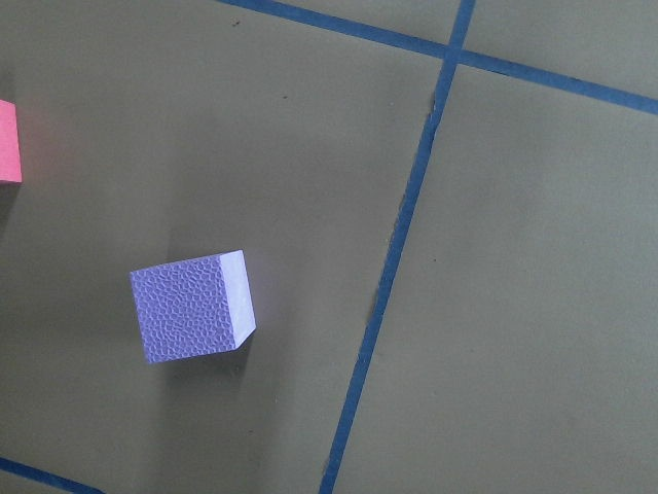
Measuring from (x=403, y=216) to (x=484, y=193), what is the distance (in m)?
0.06

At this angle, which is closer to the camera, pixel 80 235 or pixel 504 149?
pixel 504 149

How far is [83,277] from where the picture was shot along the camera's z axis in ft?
1.21

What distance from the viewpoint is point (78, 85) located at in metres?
0.36

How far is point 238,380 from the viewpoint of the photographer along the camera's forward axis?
14.32 inches

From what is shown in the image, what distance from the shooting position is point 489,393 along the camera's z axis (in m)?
0.35

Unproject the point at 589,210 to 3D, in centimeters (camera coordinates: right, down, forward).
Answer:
(18.6, -2.5, 34.0)

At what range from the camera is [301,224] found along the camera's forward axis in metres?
0.35

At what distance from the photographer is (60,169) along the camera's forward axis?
36.5 centimetres

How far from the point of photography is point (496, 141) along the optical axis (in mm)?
342

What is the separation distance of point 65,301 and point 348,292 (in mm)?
220

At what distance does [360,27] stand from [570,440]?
340mm

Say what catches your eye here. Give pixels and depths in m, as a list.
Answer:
- purple block (189, 306): 0.301 m

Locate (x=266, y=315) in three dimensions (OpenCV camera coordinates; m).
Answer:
(-0.048, 0.053, 0.360)

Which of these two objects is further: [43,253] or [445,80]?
[43,253]

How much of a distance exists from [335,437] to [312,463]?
0.03 m

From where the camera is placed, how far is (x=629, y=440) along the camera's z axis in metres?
0.35
